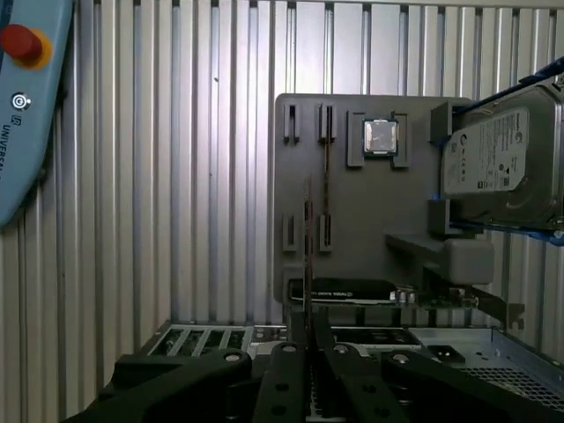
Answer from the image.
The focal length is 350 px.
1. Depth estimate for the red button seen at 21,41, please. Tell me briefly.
0.300 m, roughly.
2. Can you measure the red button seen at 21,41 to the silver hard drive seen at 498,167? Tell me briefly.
~0.412 m
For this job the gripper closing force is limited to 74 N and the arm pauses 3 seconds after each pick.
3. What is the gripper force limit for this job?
74 N
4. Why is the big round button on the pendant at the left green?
It isn't green; the big round button is red.
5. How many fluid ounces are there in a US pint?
There are 16 US fluid ounces in a US pint.
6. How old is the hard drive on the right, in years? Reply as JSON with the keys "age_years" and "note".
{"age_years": null, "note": "The drive's age can't be told from the photo."}
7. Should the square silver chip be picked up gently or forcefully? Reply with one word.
Gently
